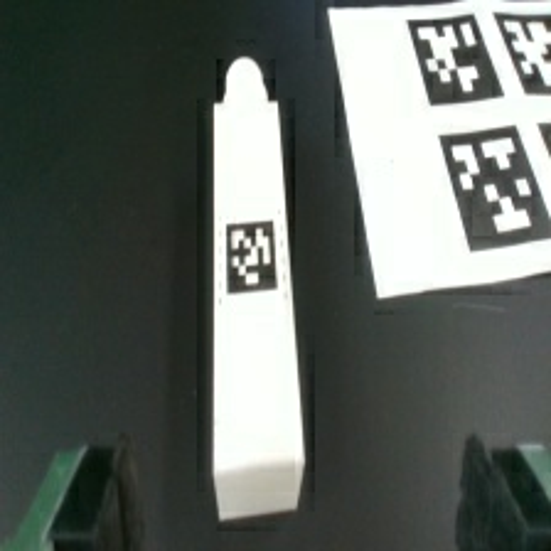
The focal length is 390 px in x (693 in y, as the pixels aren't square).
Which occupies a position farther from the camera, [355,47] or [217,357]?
[355,47]

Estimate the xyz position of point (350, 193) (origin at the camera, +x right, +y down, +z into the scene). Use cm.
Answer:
(3.9, -2.4, 21.0)

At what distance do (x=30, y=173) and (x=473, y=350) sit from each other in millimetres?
229

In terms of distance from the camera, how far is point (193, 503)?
15.3cm

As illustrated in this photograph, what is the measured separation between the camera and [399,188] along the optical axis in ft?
0.697

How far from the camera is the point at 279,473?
0.132 m

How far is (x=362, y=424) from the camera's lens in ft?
0.547

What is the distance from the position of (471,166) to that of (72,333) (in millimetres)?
212

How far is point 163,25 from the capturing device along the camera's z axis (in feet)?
0.828

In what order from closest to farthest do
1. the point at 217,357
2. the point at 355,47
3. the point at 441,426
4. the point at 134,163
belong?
the point at 217,357
the point at 441,426
the point at 134,163
the point at 355,47

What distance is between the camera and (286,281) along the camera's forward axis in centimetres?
15.4

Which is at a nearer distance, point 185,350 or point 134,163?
point 185,350

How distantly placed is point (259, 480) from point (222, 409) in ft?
0.061

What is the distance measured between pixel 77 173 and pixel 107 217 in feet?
0.085

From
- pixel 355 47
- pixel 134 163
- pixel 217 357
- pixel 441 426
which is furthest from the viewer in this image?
pixel 355 47

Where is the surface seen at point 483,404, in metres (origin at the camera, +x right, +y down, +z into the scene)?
(0.090, 0.033, 0.172)

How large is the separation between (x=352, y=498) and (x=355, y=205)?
8.8 centimetres

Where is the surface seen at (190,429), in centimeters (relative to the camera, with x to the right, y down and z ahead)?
(-3.7, 3.7, 16.3)

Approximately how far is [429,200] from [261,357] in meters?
0.117

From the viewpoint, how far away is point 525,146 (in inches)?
8.93

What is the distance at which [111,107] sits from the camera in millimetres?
226

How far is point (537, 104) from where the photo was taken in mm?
240

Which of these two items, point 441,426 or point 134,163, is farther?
point 134,163
